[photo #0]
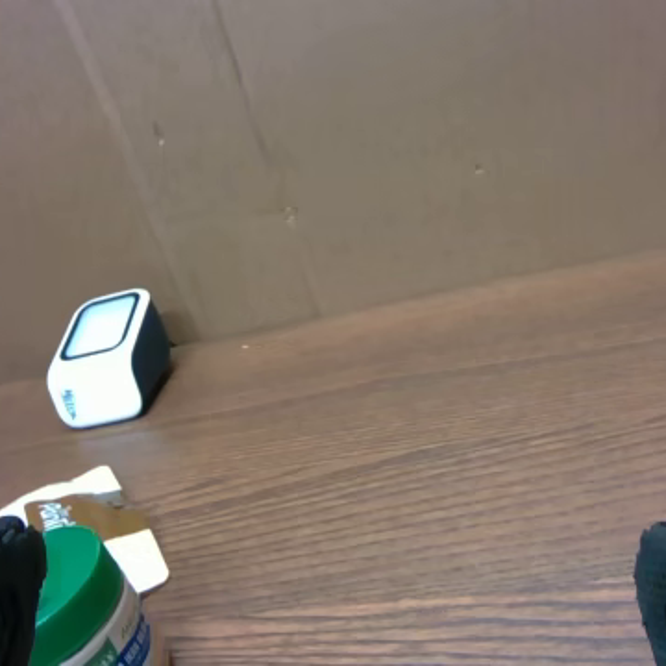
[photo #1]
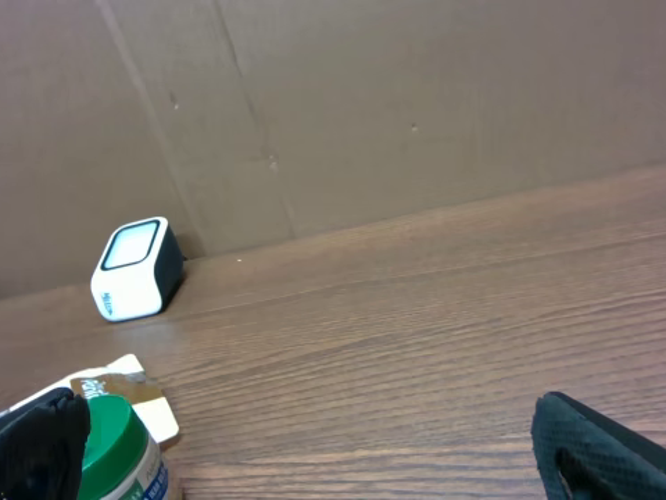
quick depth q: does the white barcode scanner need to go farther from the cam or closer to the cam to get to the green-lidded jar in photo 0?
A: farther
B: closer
B
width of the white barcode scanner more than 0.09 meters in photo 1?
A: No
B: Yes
B
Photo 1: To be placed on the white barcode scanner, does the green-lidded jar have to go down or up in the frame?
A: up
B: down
A
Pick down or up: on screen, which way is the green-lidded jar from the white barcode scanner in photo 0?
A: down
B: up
A
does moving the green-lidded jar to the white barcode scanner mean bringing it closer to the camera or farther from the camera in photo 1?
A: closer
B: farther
B
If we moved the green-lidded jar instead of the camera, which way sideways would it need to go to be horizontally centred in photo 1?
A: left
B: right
B
